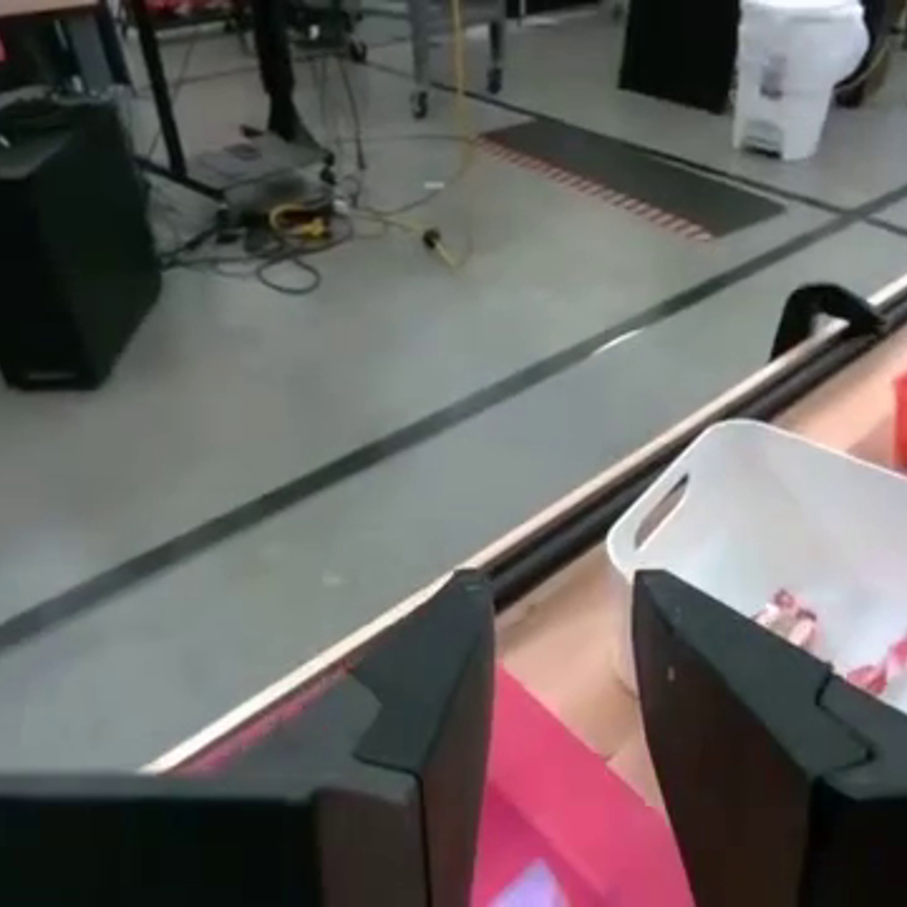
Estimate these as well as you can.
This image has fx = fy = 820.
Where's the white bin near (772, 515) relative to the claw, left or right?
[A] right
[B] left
A
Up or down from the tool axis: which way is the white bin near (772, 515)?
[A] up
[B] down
B
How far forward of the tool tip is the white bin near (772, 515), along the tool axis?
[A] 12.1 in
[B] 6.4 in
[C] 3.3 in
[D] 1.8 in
A
